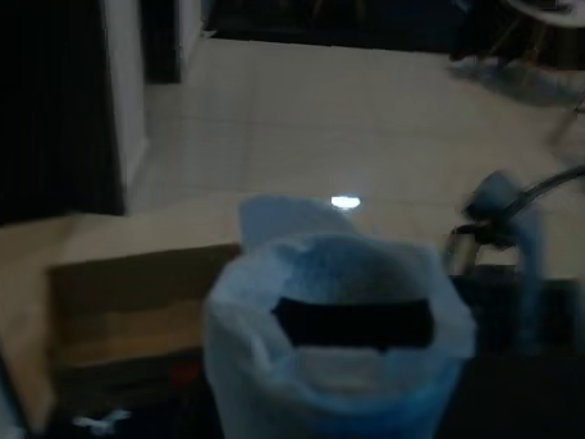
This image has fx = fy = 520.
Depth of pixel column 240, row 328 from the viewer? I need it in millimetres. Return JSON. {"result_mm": 107}
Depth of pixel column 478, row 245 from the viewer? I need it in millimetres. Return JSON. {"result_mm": 371}
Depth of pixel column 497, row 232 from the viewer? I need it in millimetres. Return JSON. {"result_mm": 353}
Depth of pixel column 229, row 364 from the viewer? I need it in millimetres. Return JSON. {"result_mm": 109}
